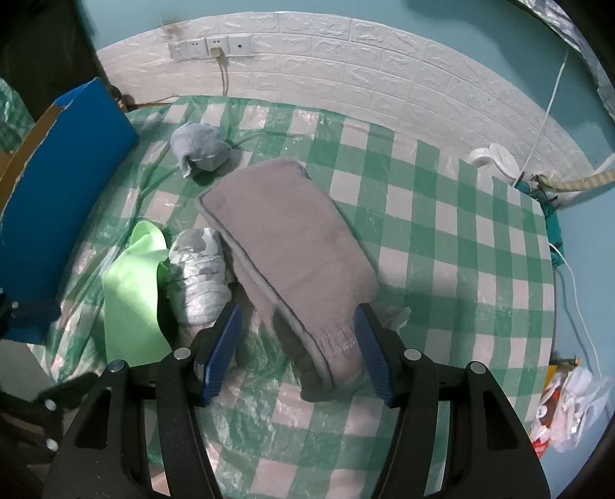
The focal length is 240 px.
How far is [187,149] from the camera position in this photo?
7.41 inches

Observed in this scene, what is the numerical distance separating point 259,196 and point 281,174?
0.097ft

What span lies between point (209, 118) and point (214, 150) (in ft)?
0.275

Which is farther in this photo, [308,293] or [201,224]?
[201,224]

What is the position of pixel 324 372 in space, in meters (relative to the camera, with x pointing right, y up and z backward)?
(0.016, -0.074, -0.129)

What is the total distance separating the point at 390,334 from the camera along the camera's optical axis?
85mm

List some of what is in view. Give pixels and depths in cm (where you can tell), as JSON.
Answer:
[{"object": "blue box", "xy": [65, 184]}, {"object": "grey towel", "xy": [288, 246], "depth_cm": 17.0}, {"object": "green cloth", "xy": [133, 292], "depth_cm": 13.1}]

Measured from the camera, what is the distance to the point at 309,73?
0.573 m

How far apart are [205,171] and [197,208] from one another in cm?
5.9

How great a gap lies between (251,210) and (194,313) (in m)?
0.091

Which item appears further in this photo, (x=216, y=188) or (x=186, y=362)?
(x=216, y=188)

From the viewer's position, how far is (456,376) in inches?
2.41

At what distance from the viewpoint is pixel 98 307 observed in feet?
0.551

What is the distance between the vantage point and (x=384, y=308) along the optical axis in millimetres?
194

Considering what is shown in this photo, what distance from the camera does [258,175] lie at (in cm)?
19.9

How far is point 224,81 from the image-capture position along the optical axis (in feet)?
2.172

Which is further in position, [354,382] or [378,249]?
[378,249]

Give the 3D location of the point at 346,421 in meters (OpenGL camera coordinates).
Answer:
(0.039, -0.141, -0.152)
